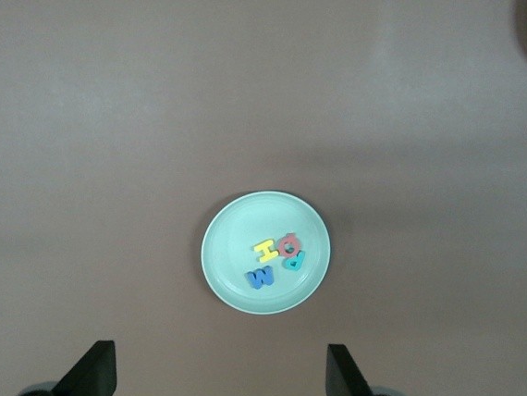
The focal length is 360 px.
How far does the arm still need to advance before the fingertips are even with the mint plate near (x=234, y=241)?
roughly 15.8 in
